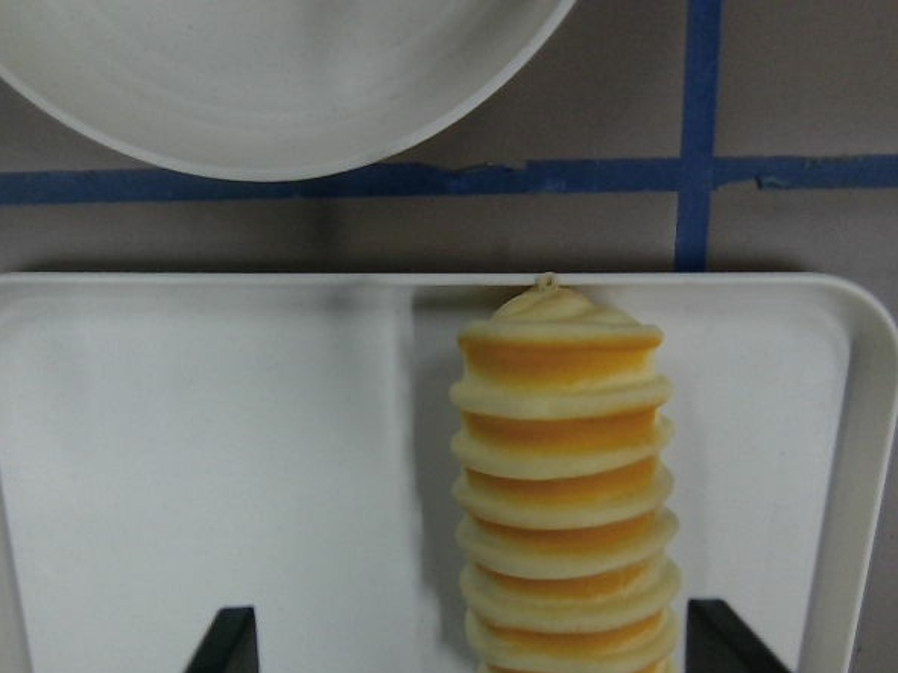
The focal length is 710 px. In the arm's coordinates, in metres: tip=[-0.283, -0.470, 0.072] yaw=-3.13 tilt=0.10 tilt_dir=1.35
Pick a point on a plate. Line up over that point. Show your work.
Plate: at (248, 90)
Spot straight below the gripper: (457, 511)
Offset right in the picture ≈ -0.059 m
Offset up in the picture ≈ 0.127 m
Picture right, in the arm's axes = (cos(yaw), sin(yaw)) = (cos(-3.13), sin(-3.13)) = (-1.000, -0.012)
Picture up, in the arm's axes = (-sin(yaw), cos(yaw)) = (0.012, -1.000)
Move = offset right × picture right + offset up × picture up = -0.059 × (-1.000, -0.012) + 0.127 × (0.012, -1.000) = (0.061, -0.126) m
New position = tip + move = (-0.283, -0.470) + (0.061, -0.126) = (-0.222, -0.596) m
Length of the move = √(0.061² + (-0.126)²) = 0.140 m
Lined up before moving (within 0.02 m)? 0.140 ≥ 0.02, so no
